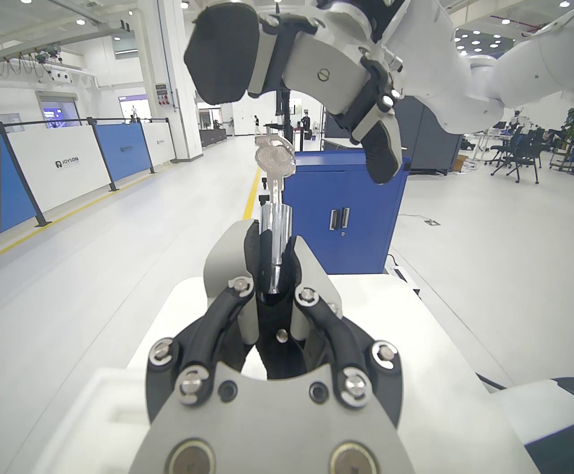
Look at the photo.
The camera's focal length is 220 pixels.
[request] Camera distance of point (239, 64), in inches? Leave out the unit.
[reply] 5.2
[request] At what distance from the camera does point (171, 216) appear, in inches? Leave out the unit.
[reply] 102.4
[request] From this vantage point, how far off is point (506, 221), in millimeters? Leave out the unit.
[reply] 2299
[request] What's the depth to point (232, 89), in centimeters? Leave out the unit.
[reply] 14.4
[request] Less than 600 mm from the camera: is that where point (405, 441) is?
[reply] yes
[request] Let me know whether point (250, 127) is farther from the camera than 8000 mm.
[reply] no
